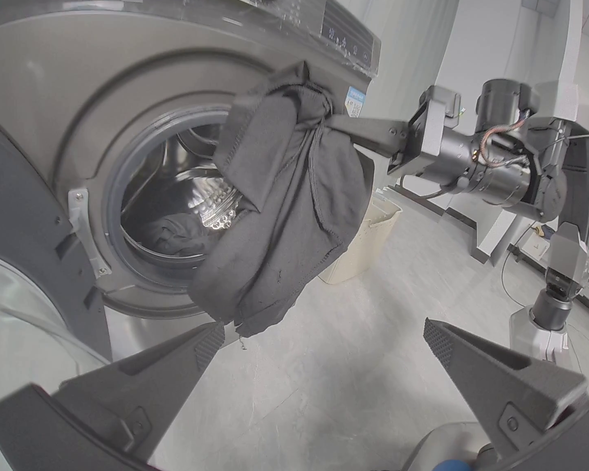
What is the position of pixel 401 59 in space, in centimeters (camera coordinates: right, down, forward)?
(76.8, -131.0, 113.3)

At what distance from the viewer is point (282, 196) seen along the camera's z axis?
19.7cm

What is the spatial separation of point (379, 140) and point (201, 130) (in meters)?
0.487

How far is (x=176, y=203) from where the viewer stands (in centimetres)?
58.4

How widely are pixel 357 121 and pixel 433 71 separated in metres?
2.431

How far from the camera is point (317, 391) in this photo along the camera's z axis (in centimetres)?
54.4

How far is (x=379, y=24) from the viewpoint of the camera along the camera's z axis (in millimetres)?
837

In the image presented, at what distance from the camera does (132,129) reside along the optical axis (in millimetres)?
191

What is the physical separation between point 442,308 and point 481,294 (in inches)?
18.84

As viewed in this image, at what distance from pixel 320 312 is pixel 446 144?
0.749m

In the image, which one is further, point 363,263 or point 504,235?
point 504,235

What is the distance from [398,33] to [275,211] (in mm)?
1688

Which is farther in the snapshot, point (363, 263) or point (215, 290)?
point (363, 263)

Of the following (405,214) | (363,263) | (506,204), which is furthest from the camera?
(405,214)

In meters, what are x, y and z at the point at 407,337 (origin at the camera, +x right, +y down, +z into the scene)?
(0.447, 0.427, 0.750)

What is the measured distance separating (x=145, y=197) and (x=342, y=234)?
0.544 metres

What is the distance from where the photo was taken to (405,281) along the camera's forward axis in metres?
1.044

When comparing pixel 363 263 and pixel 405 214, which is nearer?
pixel 363 263

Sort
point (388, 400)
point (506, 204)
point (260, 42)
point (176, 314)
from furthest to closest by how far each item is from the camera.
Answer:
point (388, 400) > point (176, 314) > point (260, 42) > point (506, 204)

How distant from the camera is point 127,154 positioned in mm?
200

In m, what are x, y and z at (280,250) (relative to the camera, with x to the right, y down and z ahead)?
(-0.014, 0.014, 0.204)

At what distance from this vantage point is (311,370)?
1.967 feet

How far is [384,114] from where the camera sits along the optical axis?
142.8 centimetres
